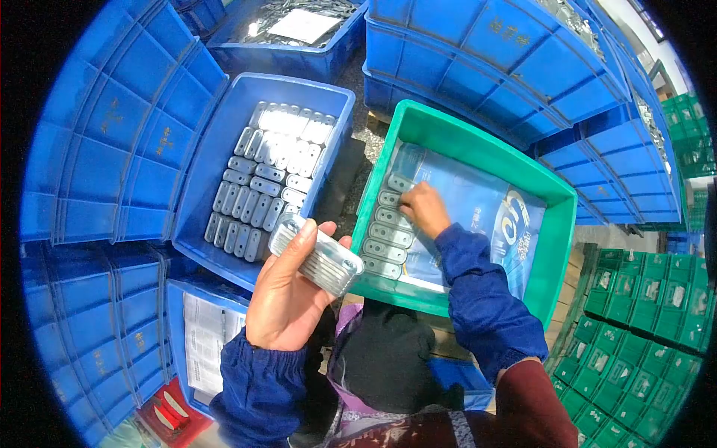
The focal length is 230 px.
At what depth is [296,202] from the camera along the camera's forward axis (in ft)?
1.947

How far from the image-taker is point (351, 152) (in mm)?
652

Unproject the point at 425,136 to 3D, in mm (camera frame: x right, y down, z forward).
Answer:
(111, -211, 451)

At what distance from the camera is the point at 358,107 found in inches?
31.34

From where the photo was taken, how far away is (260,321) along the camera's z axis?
0.541 ft

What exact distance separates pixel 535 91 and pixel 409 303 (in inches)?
19.69

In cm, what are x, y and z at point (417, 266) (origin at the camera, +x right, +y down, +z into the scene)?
(10.0, 6.8, 51.1)

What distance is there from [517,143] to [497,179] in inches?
6.70

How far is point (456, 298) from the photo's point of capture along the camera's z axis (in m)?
0.355

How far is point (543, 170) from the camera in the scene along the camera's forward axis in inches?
14.47

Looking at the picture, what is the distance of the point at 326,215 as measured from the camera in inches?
27.06

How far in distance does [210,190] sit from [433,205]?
2.089 ft

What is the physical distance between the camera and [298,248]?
0.184 metres

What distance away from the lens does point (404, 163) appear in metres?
0.502

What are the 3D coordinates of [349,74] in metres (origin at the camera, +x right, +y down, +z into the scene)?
(-0.097, -0.656, 0.771)
